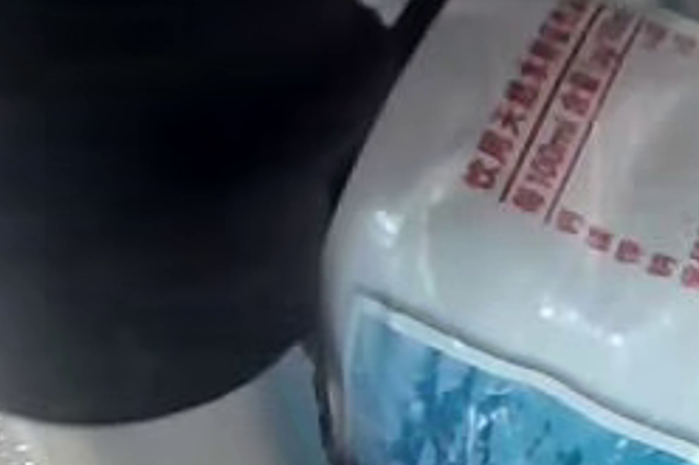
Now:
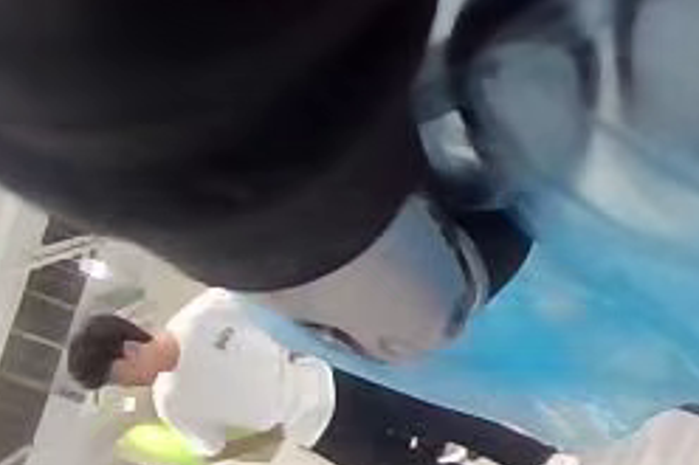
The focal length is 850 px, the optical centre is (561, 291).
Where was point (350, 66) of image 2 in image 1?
on the gripper
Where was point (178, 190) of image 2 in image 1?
on the gripper
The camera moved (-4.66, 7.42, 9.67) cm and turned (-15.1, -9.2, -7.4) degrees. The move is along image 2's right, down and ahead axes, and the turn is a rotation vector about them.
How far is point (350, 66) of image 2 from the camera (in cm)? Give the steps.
Same point in image 1: it moves with the camera, so can't triangulate
Depth by eye ≈ 6.2 cm
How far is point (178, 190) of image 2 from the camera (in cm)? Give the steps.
Same point in image 1: it moves with the camera, so can't triangulate
Depth by eye ≈ 6.7 cm
